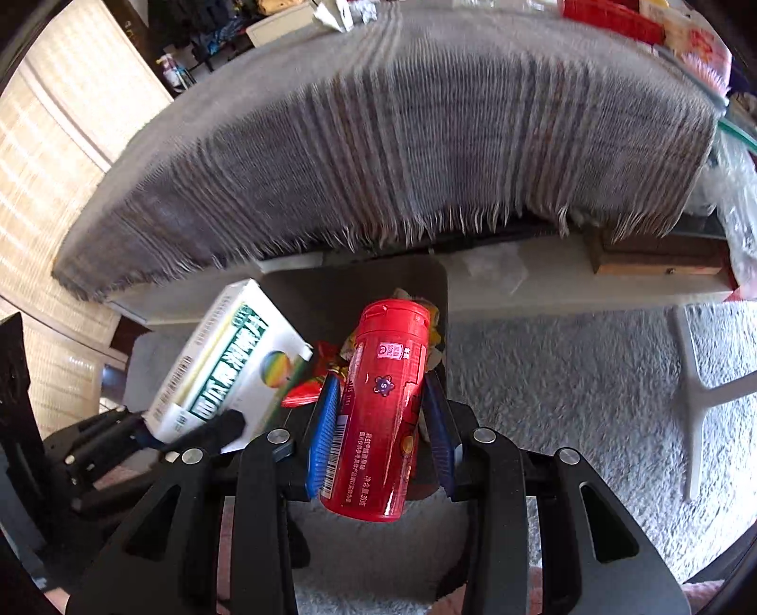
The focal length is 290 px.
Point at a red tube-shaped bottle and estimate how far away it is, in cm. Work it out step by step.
Position in the image: (383, 407)
Edges: (341, 400), (418, 417)
Size in the image = sqrt((418 - 341)^2 + (417 - 400)^2) = 79 px
Actual size ≈ 3.1 cm
Distance from the camera = focal length * actual size / size in the image = 290 * 3.1 / 79 = 11.4 cm
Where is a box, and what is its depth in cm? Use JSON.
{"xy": [227, 364], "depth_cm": 13.9}
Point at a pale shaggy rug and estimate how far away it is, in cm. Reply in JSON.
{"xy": [568, 388], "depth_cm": 35.5}
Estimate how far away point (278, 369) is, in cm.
16.7
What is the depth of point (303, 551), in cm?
34.8
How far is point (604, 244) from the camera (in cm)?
33.7
